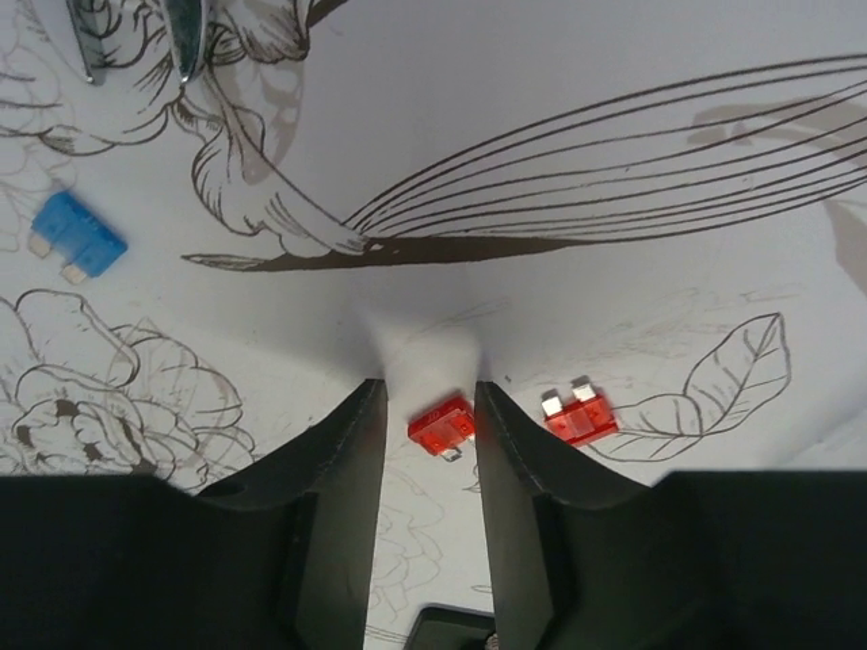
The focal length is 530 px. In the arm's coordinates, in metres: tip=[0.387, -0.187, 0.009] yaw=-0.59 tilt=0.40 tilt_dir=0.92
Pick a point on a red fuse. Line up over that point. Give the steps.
Red fuse: pixel (443, 427)
Where the gripper would land: (412, 385)
Gap right in the picture ≈ 0.009 m
Gap up in the picture ≈ -0.013 m
Picture right, in the arm's axes = (cos(yaw), sin(yaw)) = (cos(-0.59), sin(-0.59)) = (0.831, -0.556)
Picture up, in the arm's axes = (-sin(yaw), cos(yaw)) = (0.556, 0.831)
Move = gap right × picture right + gap up × picture up = 0.009 × (0.831, -0.556) + (-0.013) × (0.556, 0.831) = (0.000, -0.016) m
Target = tip + move = (0.387, -0.187) + (0.000, -0.016) = (0.387, -0.203) m
Length of the move = √(0.000² + (-0.016)²) = 0.016 m
Lined up already (within 0.02 m)? 0.016 < 0.02, so yes
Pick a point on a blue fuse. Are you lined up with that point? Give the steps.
Blue fuse: pixel (80, 234)
Where the gripper would land: (412, 385)
Gap right in the picture ≈ -0.079 m
Gap up in the picture ≈ 0.047 m
Picture right, in the arm's axes = (cos(yaw), sin(yaw)) = (cos(-0.59), sin(-0.59)) = (0.831, -0.556)
Picture up, in the arm's axes = (-sin(yaw), cos(yaw)) = (0.556, 0.831)
Move = gap right × picture right + gap up × picture up = -0.079 × (0.831, -0.556) + 0.047 × (0.556, 0.831) = (-0.040, 0.083) m
Target = tip + move = (0.387, -0.187) + (-0.040, 0.083) = (0.347, -0.104) m
Length of the move = √((-0.040)² + 0.083²) = 0.092 m
Lined up (within 0.02 m)? 0.092 ≥ 0.02, so no
